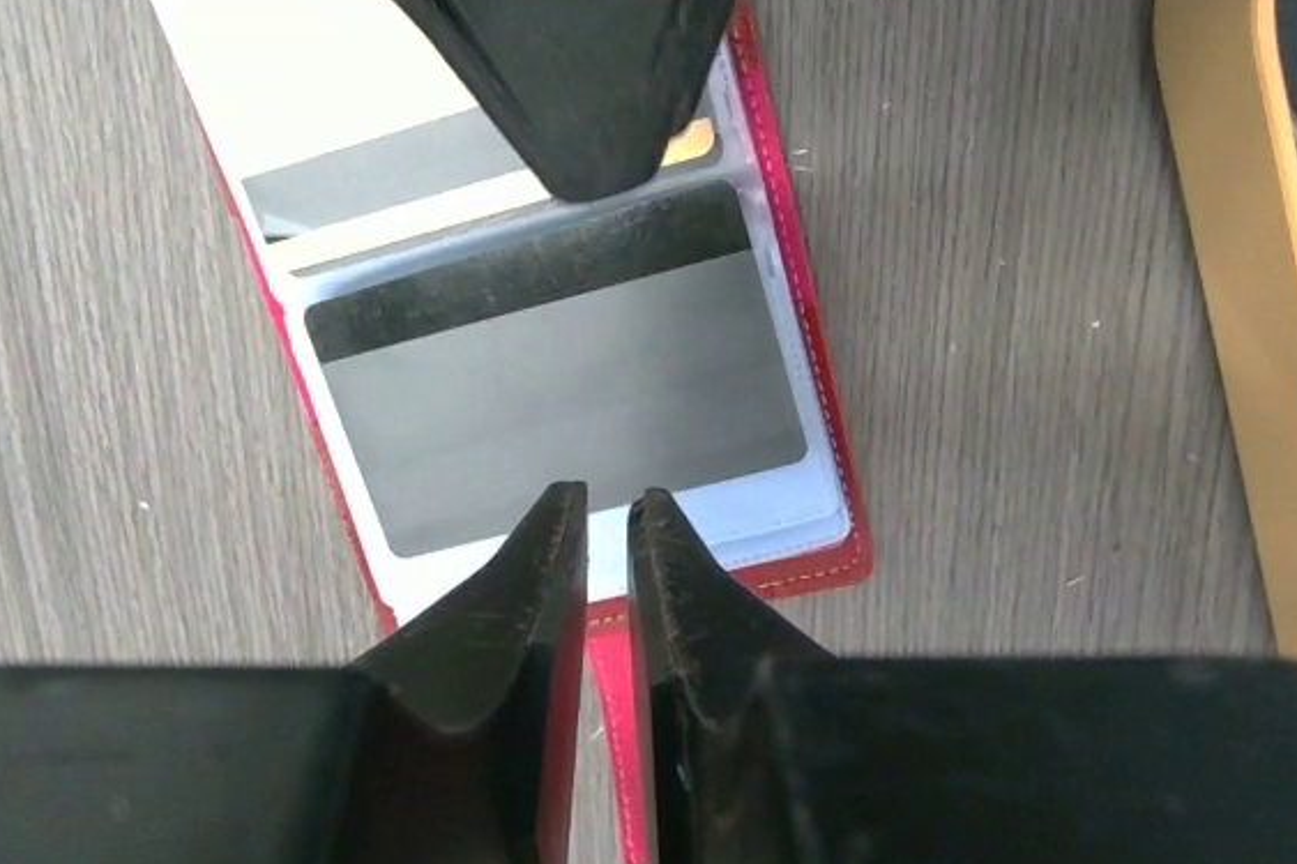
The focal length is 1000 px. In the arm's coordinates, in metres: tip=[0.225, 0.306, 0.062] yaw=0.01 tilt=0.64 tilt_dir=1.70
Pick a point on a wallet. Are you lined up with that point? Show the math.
Wallet: at (535, 339)
Spot straight below the gripper: (622, 433)
Gap right in the image: about -0.016 m
Gap up in the image: about 0.018 m
Image right, in the arm's axes = (cos(yaw), sin(yaw)) = (cos(0.01), sin(0.01)) = (1.000, 0.010)
Image up, in the arm's axes = (-sin(yaw), cos(yaw)) = (-0.010, 1.000)
Move = gap right * image right + gap up * image up = -0.016 * (1.000, 0.010) + 0.018 * (-0.010, 1.000) = (-0.016, 0.018) m
Goal = tip + move = (0.225, 0.306) + (-0.016, 0.018) = (0.209, 0.324) m
Length of the move = sqrt((-0.016)^2 + 0.018^2) = 0.024 m
Lined up (within 0.02 m)? 0.024 >= 0.02, so no
